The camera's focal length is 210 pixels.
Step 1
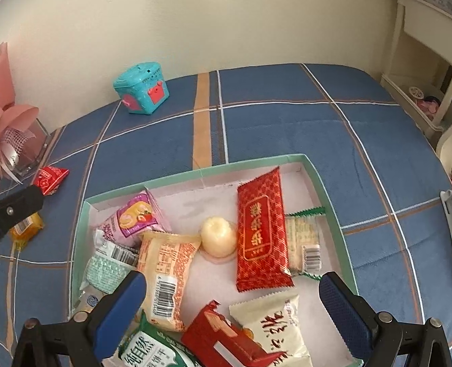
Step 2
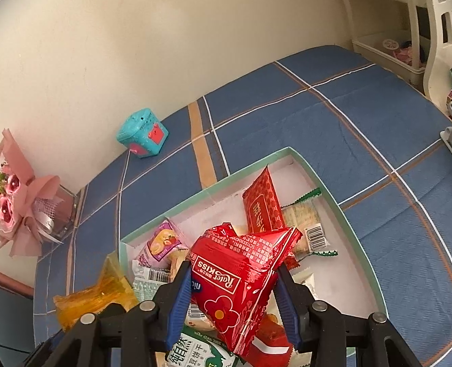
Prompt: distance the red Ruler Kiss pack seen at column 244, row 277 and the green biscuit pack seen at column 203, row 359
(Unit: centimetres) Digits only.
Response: 12.9

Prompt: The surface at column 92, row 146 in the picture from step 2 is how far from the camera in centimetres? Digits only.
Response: 49.4

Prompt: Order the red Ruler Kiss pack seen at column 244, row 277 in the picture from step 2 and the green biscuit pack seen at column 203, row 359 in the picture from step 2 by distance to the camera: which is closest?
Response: red Ruler Kiss pack

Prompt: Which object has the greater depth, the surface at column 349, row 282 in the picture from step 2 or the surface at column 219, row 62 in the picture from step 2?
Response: surface at column 219, row 62 in the picture from step 2

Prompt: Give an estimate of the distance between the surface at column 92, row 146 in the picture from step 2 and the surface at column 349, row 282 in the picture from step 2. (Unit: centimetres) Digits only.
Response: 63.1

